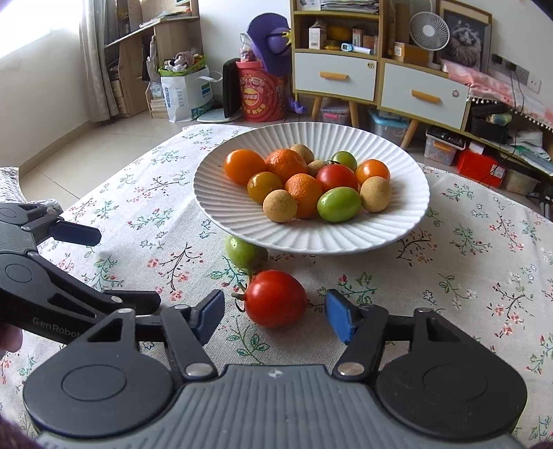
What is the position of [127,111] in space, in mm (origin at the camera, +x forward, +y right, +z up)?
(1668, -1191, 999)

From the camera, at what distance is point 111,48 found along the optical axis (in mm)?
1322

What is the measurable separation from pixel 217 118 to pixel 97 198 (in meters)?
1.211

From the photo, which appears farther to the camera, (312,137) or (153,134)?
(153,134)

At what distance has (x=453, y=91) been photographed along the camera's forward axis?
69.0 centimetres

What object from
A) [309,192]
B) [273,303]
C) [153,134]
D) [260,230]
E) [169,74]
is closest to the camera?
[273,303]

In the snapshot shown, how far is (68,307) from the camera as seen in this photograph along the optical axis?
9.4 centimetres

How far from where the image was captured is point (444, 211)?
0.754ft

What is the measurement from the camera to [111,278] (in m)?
0.190

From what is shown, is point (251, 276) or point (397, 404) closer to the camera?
point (397, 404)

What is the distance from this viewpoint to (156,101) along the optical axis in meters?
1.441

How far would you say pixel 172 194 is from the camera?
272mm

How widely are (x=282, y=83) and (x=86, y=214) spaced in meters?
1.202

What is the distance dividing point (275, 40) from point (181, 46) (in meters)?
0.793

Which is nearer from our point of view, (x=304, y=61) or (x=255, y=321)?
(x=255, y=321)

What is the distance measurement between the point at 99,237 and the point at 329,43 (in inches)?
45.07

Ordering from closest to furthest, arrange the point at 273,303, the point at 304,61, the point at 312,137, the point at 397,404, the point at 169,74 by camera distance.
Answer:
the point at 397,404 < the point at 273,303 < the point at 312,137 < the point at 304,61 < the point at 169,74

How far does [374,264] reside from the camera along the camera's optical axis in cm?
18.4

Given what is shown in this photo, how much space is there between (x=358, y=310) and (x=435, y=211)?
0.198m

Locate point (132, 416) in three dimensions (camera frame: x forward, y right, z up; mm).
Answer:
(36, -28, -36)

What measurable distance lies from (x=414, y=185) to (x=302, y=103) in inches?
43.34

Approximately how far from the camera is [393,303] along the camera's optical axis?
161 millimetres

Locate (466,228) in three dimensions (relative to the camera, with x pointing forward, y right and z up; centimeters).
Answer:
(21.2, 19.9, 0.7)
